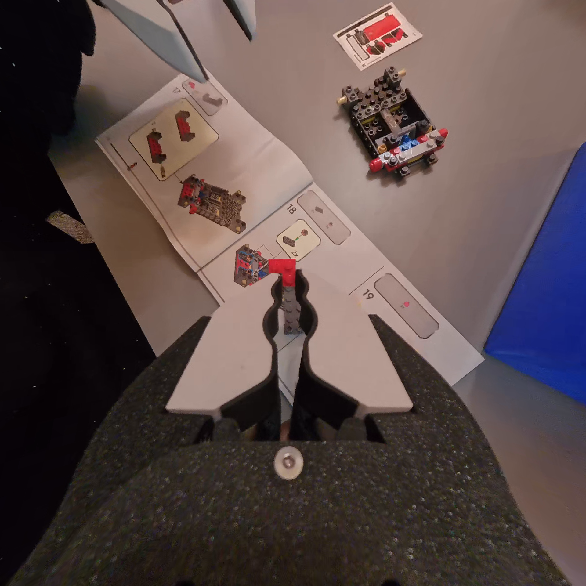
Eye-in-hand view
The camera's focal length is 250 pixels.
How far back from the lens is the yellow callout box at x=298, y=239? around 20.3 cm
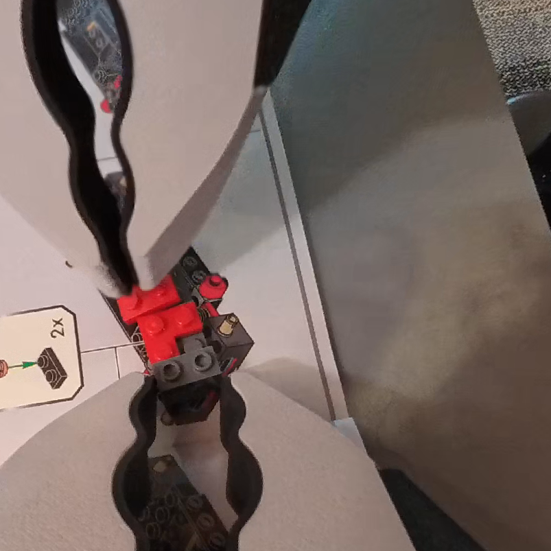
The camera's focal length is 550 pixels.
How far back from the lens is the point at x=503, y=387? around 15.6 cm
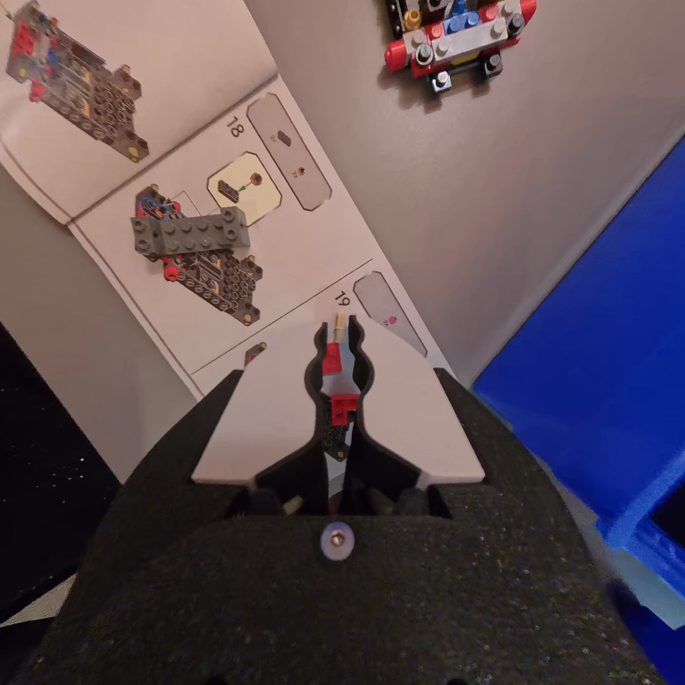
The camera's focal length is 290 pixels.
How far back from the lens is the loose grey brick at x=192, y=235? around 14.2 cm
